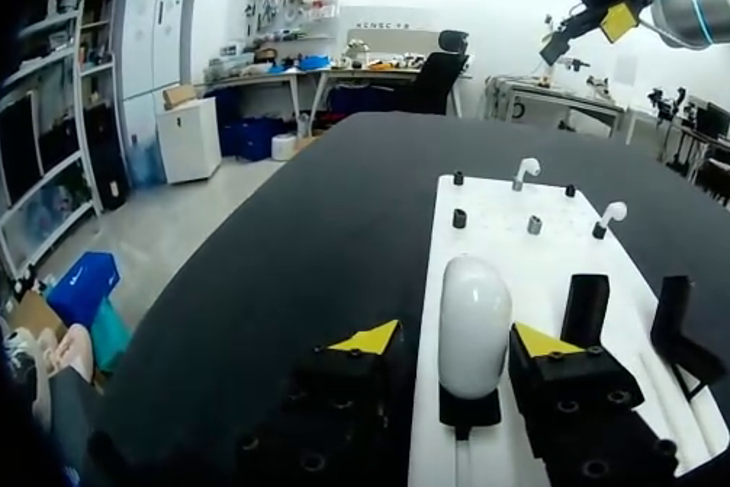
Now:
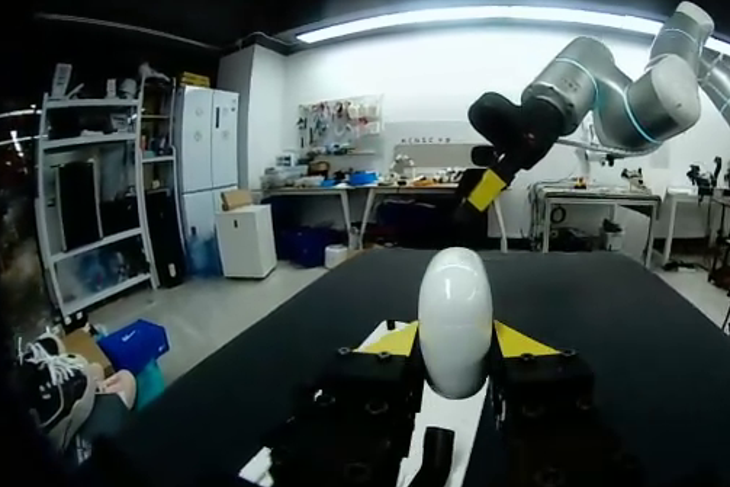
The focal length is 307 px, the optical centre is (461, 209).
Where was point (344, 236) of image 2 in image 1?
[292, 124]
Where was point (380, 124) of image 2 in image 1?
[336, 7]
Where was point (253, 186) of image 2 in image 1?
[196, 81]
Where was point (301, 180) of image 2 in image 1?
[247, 69]
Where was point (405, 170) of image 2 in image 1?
[359, 55]
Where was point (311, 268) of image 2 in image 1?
[258, 161]
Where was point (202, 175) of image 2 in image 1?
[143, 76]
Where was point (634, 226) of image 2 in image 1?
[592, 132]
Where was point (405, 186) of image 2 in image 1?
[361, 70]
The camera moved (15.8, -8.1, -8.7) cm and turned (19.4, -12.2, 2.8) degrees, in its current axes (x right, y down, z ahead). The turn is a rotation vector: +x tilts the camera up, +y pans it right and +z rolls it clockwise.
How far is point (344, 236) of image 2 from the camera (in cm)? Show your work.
Match in image 1: (292, 124)
Lens distortion: too large to triangulate
Estimated depth ~ 303.2 cm
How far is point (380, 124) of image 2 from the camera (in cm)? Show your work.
Match in image 1: (336, 7)
Lens distortion: too large to triangulate
Estimated depth ~ 317.1 cm
